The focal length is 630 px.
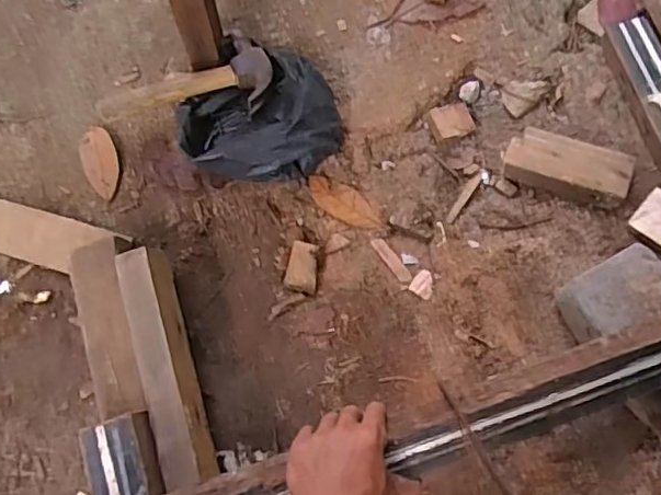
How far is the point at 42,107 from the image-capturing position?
0.831 metres

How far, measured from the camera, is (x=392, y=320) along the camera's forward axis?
2.403 feet

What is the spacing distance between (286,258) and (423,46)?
338mm

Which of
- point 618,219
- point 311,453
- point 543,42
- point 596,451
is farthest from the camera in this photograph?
point 543,42

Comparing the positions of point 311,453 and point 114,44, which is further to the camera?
point 114,44

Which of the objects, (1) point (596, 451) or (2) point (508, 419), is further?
(1) point (596, 451)

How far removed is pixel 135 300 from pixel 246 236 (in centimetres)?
16.2

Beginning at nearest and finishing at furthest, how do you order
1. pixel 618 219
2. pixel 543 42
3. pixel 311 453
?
pixel 311 453, pixel 618 219, pixel 543 42

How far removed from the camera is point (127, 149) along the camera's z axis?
2.635 feet

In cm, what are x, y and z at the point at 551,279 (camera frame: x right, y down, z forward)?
(25.7, 3.8, 72.8)

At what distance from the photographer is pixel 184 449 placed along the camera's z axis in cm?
63.0

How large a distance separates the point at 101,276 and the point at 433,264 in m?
0.378

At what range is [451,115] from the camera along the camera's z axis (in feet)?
2.612

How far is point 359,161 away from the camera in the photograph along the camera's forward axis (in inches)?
31.65

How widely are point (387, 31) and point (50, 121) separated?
457mm

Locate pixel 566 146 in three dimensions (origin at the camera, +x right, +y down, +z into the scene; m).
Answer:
(0.277, -0.119, 0.738)

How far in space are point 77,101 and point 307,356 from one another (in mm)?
454

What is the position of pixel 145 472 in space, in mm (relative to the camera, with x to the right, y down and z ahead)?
(-179, 218, 611)

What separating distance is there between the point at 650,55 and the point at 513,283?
13.18 inches

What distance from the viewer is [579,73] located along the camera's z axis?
2.632 feet

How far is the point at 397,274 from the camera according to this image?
2.472ft

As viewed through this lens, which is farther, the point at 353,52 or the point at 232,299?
the point at 353,52

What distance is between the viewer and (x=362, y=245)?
2.520 ft
